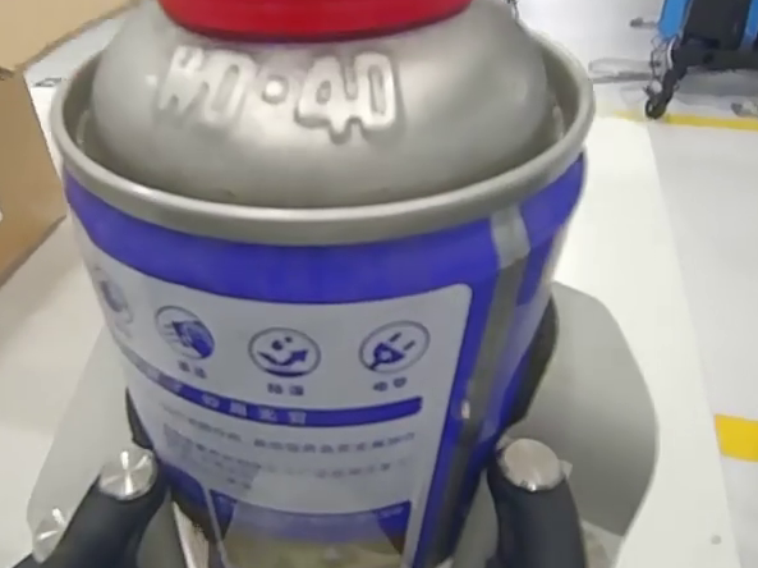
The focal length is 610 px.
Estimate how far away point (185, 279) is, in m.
0.060
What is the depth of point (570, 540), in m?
0.076
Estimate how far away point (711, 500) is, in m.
0.222
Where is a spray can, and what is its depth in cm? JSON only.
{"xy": [324, 161], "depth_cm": 5.6}
